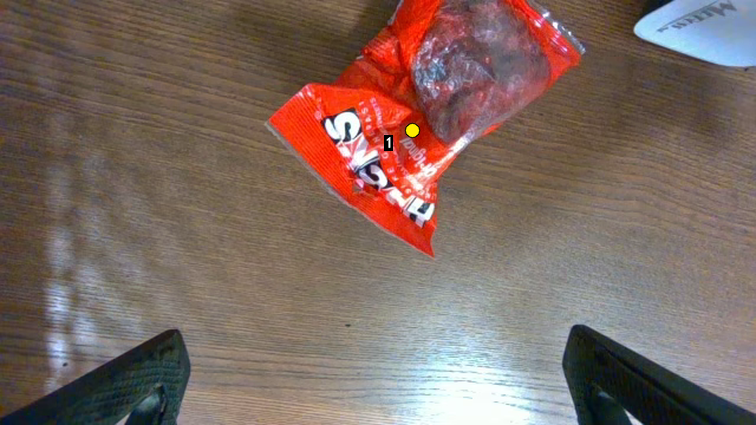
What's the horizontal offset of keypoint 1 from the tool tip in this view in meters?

right by 0.018 m

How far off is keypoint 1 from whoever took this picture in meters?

around 0.205 m

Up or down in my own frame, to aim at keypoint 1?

up

